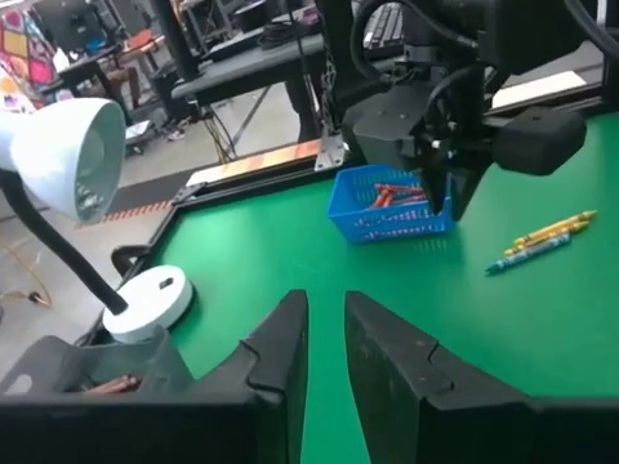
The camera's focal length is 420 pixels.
The sideways direction that takes the gripper away from the blue-green crayon at (552,244) is left.
As viewed by the camera, the yellow crayon at (587,214) sits, relative to the gripper fingers, on the right.
